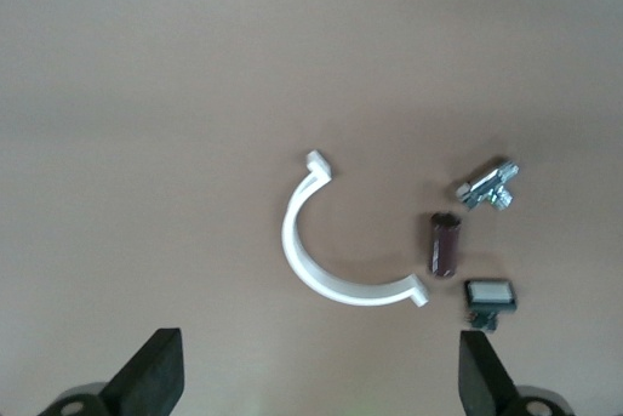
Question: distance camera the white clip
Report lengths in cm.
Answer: 48.7 centimetres.

